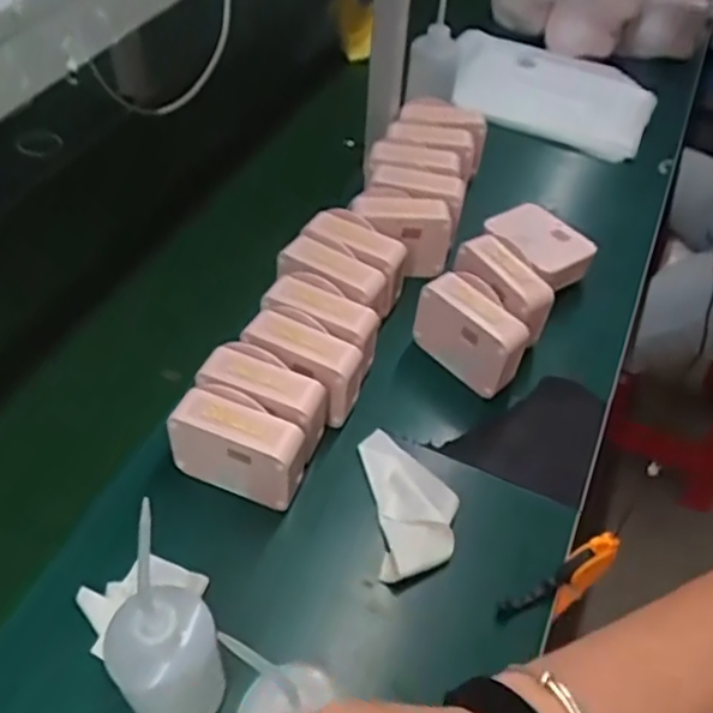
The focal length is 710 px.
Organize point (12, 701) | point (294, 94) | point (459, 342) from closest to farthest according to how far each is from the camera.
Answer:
point (12, 701) < point (459, 342) < point (294, 94)

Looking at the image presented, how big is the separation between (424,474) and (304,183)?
674 millimetres

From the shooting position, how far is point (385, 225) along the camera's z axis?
0.860m

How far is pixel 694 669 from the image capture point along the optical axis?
33.3 cm

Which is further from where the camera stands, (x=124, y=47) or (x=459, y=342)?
(x=124, y=47)

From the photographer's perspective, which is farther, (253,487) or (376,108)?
(376,108)

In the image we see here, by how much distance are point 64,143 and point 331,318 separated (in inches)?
23.38

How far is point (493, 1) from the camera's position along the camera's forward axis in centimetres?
152.2

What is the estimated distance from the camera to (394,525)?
695mm

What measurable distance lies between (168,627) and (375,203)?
564 mm

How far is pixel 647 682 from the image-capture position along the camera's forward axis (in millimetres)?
330

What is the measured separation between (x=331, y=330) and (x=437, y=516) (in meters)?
0.219

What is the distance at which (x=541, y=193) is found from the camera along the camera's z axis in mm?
1172

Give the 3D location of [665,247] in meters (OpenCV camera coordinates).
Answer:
(0.582, -0.205, 1.330)

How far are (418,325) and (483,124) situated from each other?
36.6 centimetres

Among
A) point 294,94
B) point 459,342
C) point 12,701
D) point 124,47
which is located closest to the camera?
point 12,701

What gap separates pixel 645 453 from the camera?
1384 millimetres

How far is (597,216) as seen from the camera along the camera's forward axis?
46.60 inches

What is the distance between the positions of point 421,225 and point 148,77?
62.8cm

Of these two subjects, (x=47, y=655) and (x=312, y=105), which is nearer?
(x=47, y=655)

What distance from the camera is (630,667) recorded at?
336 millimetres

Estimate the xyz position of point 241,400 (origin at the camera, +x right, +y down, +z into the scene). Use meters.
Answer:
(-0.110, 0.042, 0.678)

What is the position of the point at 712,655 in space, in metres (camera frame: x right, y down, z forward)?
(0.170, 0.143, 0.337)
